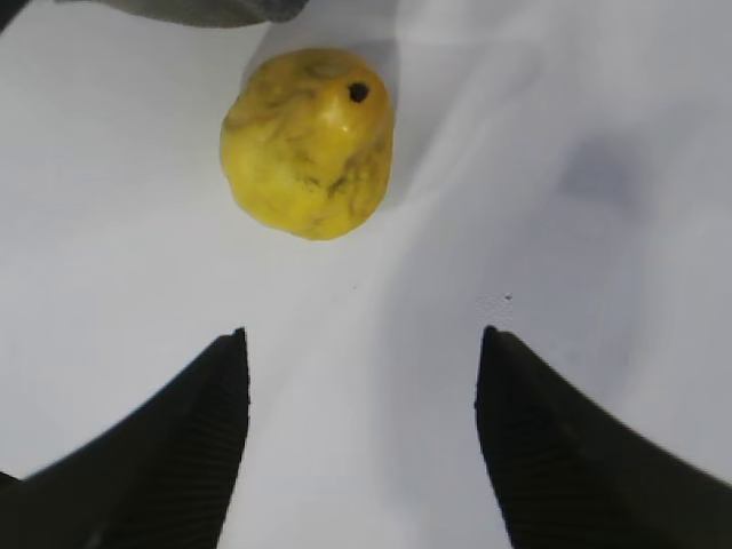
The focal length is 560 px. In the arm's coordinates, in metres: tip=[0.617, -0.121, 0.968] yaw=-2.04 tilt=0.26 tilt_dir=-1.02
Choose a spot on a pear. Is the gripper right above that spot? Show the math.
Pear: pixel (307, 143)
Spot straight below the gripper: (314, 246)
Gap right in the picture ≈ -0.006 m
Gap up in the picture ≈ 0.047 m
Picture right, in the arm's axes = (cos(yaw), sin(yaw)) = (cos(-2.04), sin(-2.04)) = (-0.452, -0.892)
Picture up, in the arm's axes = (-sin(yaw), cos(yaw)) = (0.892, -0.452)
Move = gap right · picture right + gap up · picture up = -0.006 · (-0.452, -0.892) + 0.047 · (0.892, -0.452) = (0.045, -0.016) m
New position = tip + move = (0.617, -0.121) + (0.045, -0.016) = (0.662, -0.137) m
Length of the move = √(0.045² + (-0.016)²) = 0.048 m
Lined up (within 0.02 m)? 0.048 ≥ 0.02, so no
